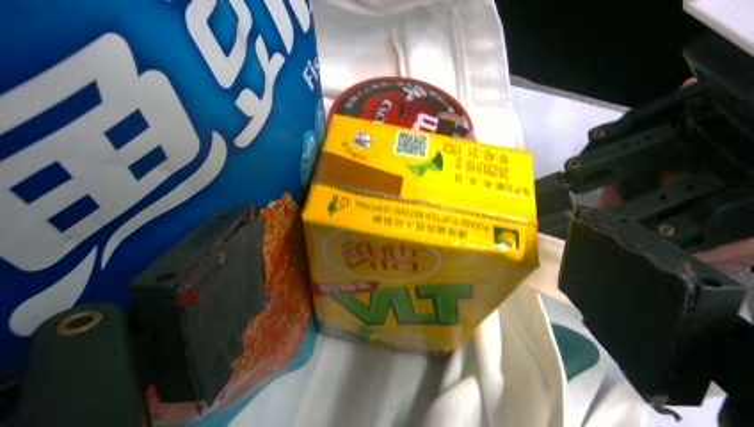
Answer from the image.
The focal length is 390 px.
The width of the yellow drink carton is 6.3 cm.
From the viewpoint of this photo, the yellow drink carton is 10.3 cm away.
